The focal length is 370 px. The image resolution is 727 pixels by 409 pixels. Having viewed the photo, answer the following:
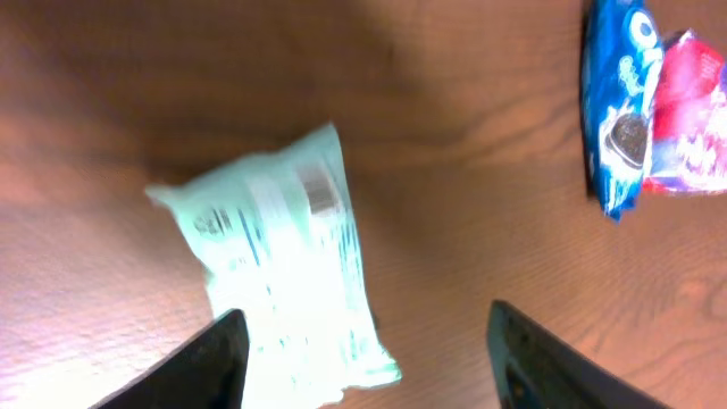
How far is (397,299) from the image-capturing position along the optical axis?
0.724 feet

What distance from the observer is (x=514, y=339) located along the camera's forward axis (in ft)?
0.264

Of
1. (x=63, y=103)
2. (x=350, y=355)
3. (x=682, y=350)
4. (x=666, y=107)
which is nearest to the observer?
(x=63, y=103)

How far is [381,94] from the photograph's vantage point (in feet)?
0.703

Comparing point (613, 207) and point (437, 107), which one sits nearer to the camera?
point (437, 107)

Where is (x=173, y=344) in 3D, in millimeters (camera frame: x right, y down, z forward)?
(-82, 62, 160)

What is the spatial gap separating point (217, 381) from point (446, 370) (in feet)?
0.662

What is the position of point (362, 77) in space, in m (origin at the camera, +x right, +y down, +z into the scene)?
(0.002, -0.071, 0.208)

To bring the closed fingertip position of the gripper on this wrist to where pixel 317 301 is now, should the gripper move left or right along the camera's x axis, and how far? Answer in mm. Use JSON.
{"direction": "left", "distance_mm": 22}

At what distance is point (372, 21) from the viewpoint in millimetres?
211

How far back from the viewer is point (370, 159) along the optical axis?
211 mm

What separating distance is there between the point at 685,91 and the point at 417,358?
30.6 cm

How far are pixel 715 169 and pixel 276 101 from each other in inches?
14.71

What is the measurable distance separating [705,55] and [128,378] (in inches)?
17.86

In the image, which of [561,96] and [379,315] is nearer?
[379,315]

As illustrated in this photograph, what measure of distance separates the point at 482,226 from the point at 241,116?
17.4 centimetres

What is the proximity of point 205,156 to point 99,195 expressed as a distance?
44 mm

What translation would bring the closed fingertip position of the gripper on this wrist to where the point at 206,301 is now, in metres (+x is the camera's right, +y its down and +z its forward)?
(-0.070, 0.010, 0.072)

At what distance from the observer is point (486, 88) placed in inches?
10.22

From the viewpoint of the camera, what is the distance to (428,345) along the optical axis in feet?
0.765

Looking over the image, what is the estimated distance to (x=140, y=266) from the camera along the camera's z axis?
154mm

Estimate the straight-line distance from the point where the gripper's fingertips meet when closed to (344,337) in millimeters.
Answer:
115

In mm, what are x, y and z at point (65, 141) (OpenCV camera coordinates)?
(-114, -24, 141)

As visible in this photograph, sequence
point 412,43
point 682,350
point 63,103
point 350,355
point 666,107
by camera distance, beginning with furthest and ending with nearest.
point 682,350
point 666,107
point 412,43
point 350,355
point 63,103

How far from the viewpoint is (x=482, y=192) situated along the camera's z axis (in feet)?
0.845

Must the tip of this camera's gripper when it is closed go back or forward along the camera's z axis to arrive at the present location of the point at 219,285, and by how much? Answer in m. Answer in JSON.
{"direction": "forward", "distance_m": 0.074}

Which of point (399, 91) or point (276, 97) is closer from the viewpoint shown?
point (276, 97)
